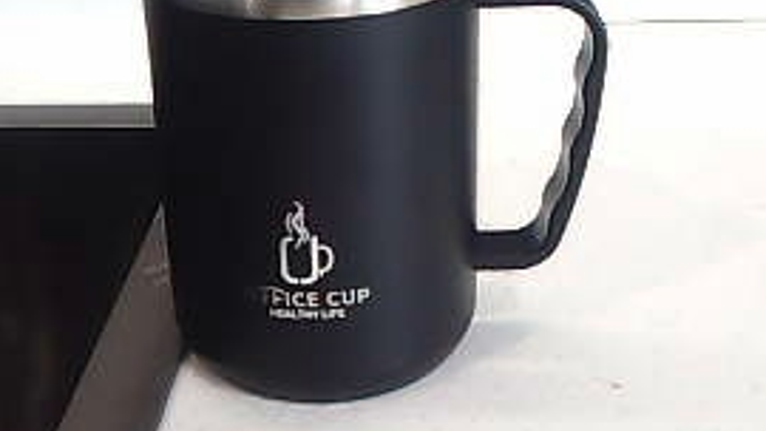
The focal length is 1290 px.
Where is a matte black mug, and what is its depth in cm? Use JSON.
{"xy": [316, 29], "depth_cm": 28.4}
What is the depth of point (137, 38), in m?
0.602
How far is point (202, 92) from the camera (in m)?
0.299
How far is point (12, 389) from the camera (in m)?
0.537
